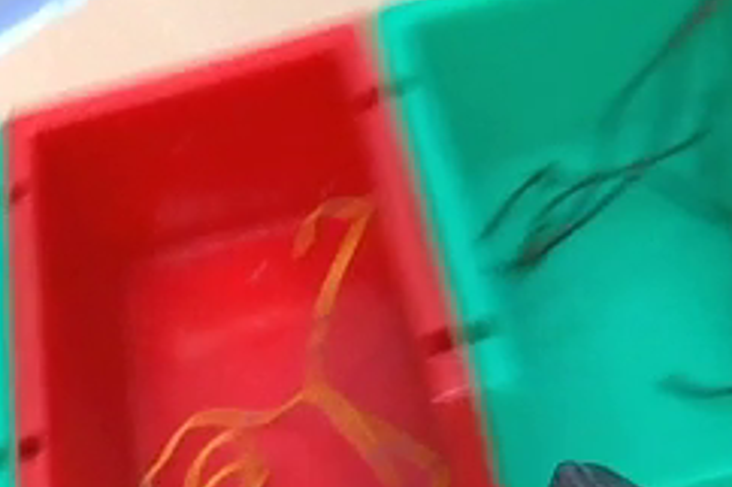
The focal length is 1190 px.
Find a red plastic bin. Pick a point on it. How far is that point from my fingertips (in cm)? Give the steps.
Where the fingertips would meet: pixel (243, 484), depth ≈ 14.9 cm
Red plastic bin: pixel (170, 255), depth ≈ 42.9 cm
Forward = object depth - fingertip depth = 42.9 - 14.9 = 28.0 cm
Right of the fingertips ≈ -3.7 cm
Down from the fingertips ≈ -5.2 cm
Straight-line distance = √(forward² + right² + down²) = √(28.0² + (-3.7)² + (-5.2)²) = 28.7 cm
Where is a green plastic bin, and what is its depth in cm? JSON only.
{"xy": [660, 74], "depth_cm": 38.0}
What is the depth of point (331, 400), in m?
0.387
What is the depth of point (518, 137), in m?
0.396
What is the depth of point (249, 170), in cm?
40.1
